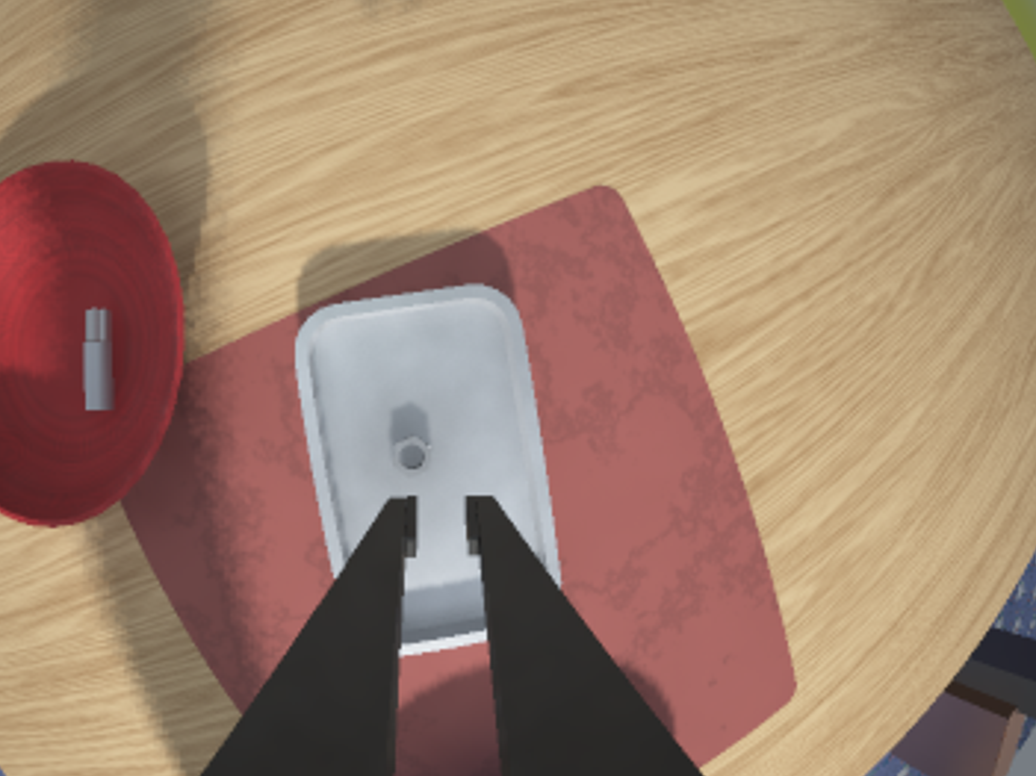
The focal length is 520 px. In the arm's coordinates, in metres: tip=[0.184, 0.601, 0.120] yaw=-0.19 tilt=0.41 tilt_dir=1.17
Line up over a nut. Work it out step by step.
Nut: pixel (420, 467)
Where the gripper would land: (416, 445)
Offset right in the image ≈ 0.002 m
Offset up in the image ≈ -0.009 m
Image right, in the arm's axes = (cos(yaw), sin(yaw)) = (cos(-0.19), sin(-0.19)) = (0.982, -0.189)
Image up, in the arm's axes = (-sin(yaw), cos(yaw)) = (0.189, 0.982)
Move = offset right * image right + offset up * image up = 0.002 * (0.982, -0.189) + (-0.009) * (0.189, 0.982) = (0.000, -0.009) m
Goal = tip + move = (0.184, 0.601) + (0.000, -0.009) = (0.184, 0.592) m
Length of the move = sqrt(0.000^2 + (-0.009)^2) = 0.009 m
Lined up already (within 0.02 m)? 0.009 < 0.02, so yes
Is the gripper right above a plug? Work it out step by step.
Plug: pixel (98, 361)
Where the gripper would land: (416, 445)
Offset right in the image ≈ -0.148 m
Offset up in the image ≈ 0.036 m
Image right, in the arm's axes = (cos(yaw), sin(yaw)) = (cos(-0.19), sin(-0.19)) = (0.982, -0.189)
Image up, in the arm's axes = (-sin(yaw), cos(yaw)) = (0.189, 0.982)
Move = offset right * image right + offset up * image up = -0.148 * (0.982, -0.189) + 0.036 * (0.189, 0.982) = (-0.139, 0.063) m
Goal = tip + move = (0.184, 0.601) + (-0.139, 0.063) = (0.045, 0.664) m
Length of the move = sqrt((-0.139)^2 + 0.063^2) = 0.153 m
Lined up (within 0.02 m)? 0.153 >= 0.02, so no
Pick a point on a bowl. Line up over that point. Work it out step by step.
Bowl: pixel (33, 337)
Where the gripper would land: (416, 445)
Offset right in the image ≈ -0.201 m
Offset up in the image ≈ 0.048 m
Image right, in the arm's axes = (cos(yaw), sin(yaw)) = (cos(-0.19), sin(-0.19)) = (0.982, -0.189)
Image up, in the arm's axes = (-sin(yaw), cos(yaw)) = (0.189, 0.982)
Move = offset right * image right + offset up * image up = -0.201 * (0.982, -0.189) + 0.048 * (0.189, 0.982) = (-0.188, 0.085) m
Goal = tip + move = (0.184, 0.601) + (-0.188, 0.085) = (-0.004, 0.686) m
Length of the move = sqrt((-0.188)^2 + 0.085^2) = 0.206 m
Lined up already (within 0.02 m)? 0.206 >= 0.02, so no
